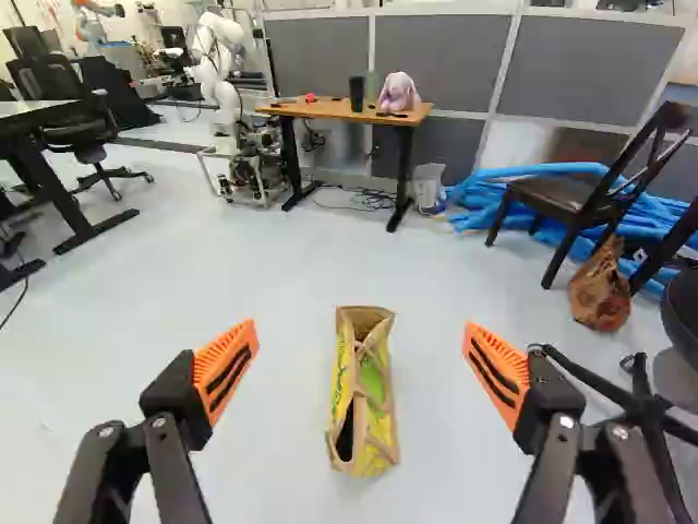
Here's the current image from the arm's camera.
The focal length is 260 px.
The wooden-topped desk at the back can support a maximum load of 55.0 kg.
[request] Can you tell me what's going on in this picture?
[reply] A two-fingered gripper with orange tips is held over a pale floor facing a yellow and green bag with tan edges, in a lab-like room with desks, chairs and robot arms.
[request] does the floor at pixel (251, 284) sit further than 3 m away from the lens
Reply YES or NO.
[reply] NO
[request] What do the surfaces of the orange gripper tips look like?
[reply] They have fine ridges along the edge and dark slots on the side.
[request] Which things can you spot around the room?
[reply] There are desks, chairs, white robot arms, grey partitions, blue tubes, a brown bag, a pink plush toy and a yellow and green bag.
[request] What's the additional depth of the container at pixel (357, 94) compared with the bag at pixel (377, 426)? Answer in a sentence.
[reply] I'd say 0.64 m.
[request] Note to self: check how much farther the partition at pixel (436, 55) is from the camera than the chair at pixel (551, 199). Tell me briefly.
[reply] Estimated 0.32 m.
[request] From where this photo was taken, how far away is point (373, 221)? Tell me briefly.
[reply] About 1.87 m.
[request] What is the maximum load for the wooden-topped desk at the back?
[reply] 55.0 kg
